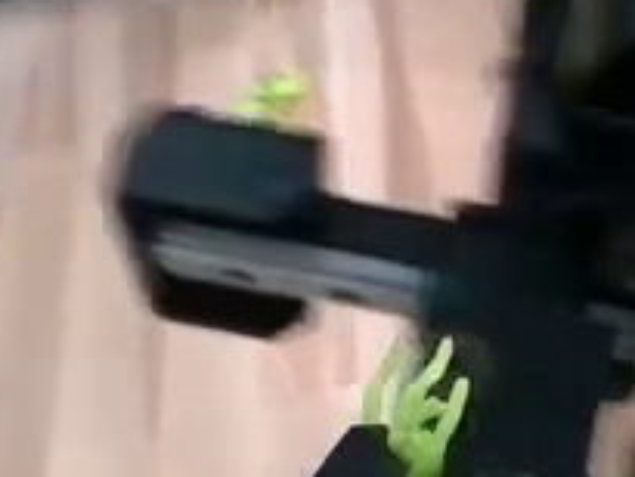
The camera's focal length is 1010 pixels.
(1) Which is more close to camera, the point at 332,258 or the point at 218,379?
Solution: the point at 332,258
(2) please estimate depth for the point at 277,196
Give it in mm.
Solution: approx. 158mm
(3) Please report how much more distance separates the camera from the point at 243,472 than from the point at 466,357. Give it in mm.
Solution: approx. 246mm
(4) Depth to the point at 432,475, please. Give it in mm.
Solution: approx. 97mm
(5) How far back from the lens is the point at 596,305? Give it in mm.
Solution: approx. 163mm
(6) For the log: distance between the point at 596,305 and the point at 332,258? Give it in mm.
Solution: approx. 45mm
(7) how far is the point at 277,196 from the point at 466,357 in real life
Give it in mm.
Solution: approx. 38mm
